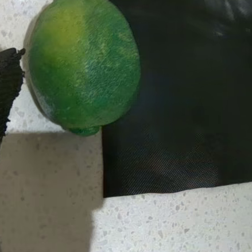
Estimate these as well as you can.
Tell me if the lime @ column 83, row 60 is wider than 0.19 meters. Reply YES or NO. NO.
